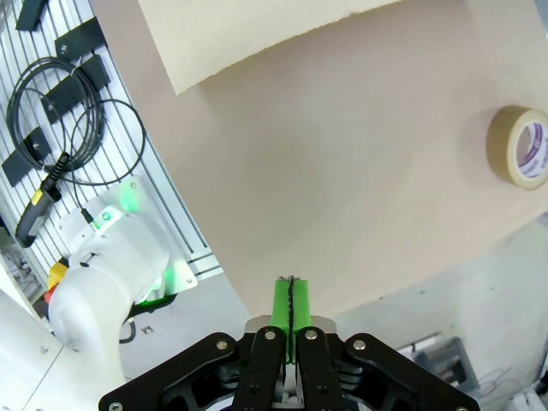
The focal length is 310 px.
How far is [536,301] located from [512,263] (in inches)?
22.22

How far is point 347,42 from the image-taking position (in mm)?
314

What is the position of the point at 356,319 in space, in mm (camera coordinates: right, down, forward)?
(423, 583, 1587)

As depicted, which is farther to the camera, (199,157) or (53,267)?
(53,267)

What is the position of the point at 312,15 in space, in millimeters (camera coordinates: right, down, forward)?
(23, -135, 184)

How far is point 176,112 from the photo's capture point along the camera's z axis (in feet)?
1.12

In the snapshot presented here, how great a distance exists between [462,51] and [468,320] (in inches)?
72.99

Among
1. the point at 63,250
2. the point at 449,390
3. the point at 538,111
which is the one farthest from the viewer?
the point at 63,250

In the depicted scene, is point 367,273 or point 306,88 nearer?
point 306,88

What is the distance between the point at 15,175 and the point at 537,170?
94.3 centimetres

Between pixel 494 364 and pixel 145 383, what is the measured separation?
2721 mm

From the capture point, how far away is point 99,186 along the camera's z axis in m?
0.52

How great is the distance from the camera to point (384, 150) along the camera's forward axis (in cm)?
36.1

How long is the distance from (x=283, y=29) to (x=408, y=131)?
0.23 m

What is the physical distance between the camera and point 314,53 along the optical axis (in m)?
0.32

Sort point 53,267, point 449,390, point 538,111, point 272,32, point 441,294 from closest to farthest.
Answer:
point 449,390, point 272,32, point 538,111, point 53,267, point 441,294

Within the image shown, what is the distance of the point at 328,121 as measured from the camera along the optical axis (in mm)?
348

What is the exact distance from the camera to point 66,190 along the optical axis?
1.711 feet

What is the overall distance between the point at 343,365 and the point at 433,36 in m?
0.38

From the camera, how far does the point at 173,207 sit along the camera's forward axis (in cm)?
53.9

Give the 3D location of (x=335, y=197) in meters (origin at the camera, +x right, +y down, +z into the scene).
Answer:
(0.070, -0.019, 0.383)

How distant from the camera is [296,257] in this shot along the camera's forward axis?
1.355ft

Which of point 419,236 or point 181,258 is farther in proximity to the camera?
point 181,258
